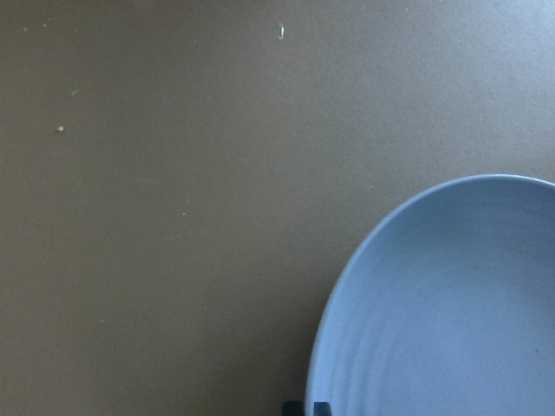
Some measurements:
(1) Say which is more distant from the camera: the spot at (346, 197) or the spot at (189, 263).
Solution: The spot at (346, 197).
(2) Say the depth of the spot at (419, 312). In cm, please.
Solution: Approx. 19.6 cm.
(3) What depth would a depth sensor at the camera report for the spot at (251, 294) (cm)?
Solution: Approx. 18.1 cm.
